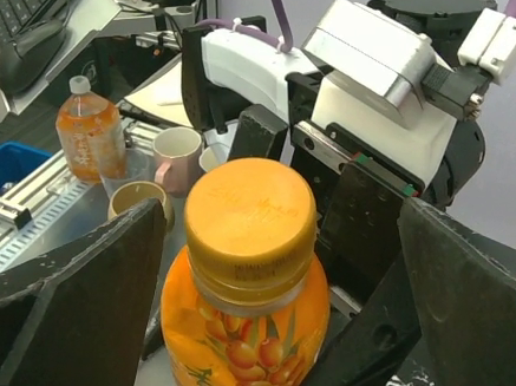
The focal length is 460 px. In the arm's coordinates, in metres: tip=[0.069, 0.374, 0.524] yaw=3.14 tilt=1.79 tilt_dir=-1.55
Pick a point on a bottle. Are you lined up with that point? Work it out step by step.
Bottle: at (246, 306)
Going straight down, the gripper lands at: (277, 205)
Error right in the picture ≈ -0.008 m
Error up in the picture ≈ -0.026 m
Picture right, in the arm's axes = (cos(yaw), sin(yaw)) = (cos(3.14), sin(3.14)) = (-1.000, 0.002)
Picture up, in the arm's axes = (-sin(yaw), cos(yaw)) = (-0.002, -1.000)
Move = error right × picture right + error up × picture up = -0.008 × (-1.000, 0.002) + (-0.026) × (-0.002, -1.000) = (0.008, 0.026) m
Goal = tip + move = (0.069, 0.374) + (0.008, 0.026) = (0.077, 0.400) m
Length of the move = √(0.008² + 0.026²) = 0.027 m
Lined up (within 0.02 m)? 0.027 ≥ 0.02, so no
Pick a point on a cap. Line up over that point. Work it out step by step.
Cap: at (250, 208)
Going straight down, the gripper lands at: (277, 205)
Error right in the picture ≈ -0.009 m
Error up in the picture ≈ -0.013 m
Picture right, in the arm's axes = (cos(yaw), sin(yaw)) = (cos(3.14), sin(3.14)) = (-1.000, 0.002)
Picture up, in the arm's axes = (-sin(yaw), cos(yaw)) = (-0.002, -1.000)
Move = error right × picture right + error up × picture up = -0.009 × (-1.000, 0.002) + (-0.013) × (-0.002, -1.000) = (0.009, 0.013) m
Goal = tip + move = (0.069, 0.374) + (0.009, 0.013) = (0.078, 0.387) m
Length of the move = √(0.009² + 0.013²) = 0.016 m
Lined up already (within 0.02 m)? 0.016 < 0.02, so yes
